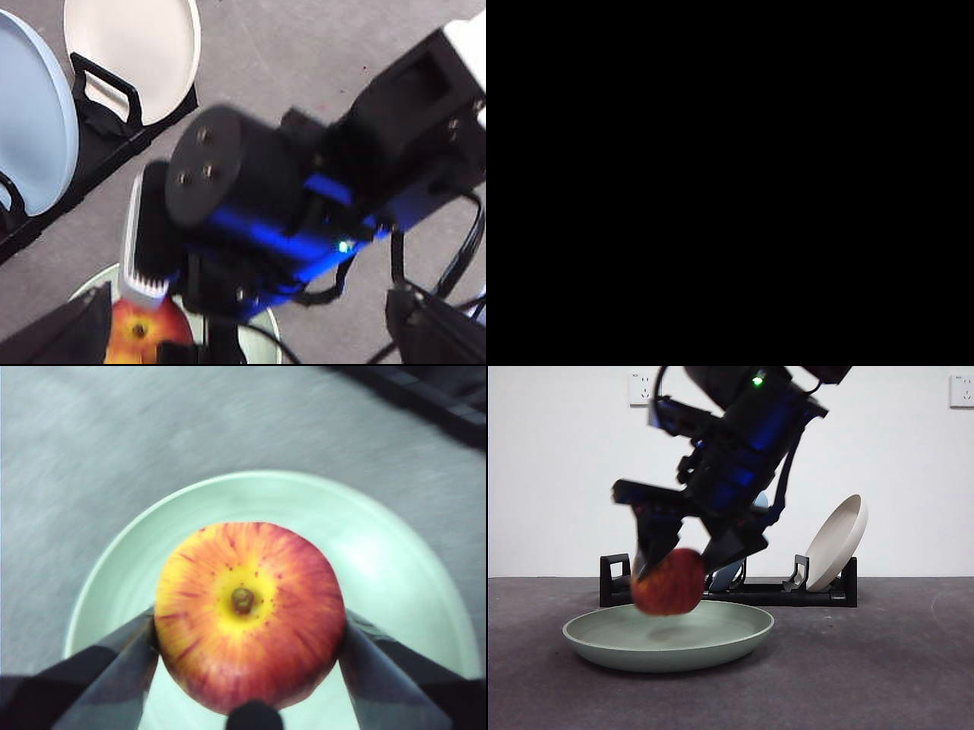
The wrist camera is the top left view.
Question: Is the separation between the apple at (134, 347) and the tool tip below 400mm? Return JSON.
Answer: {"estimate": true}

